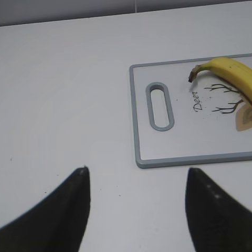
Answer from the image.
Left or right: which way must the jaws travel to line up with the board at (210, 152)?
right

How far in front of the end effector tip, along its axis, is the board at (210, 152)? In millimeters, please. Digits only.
233

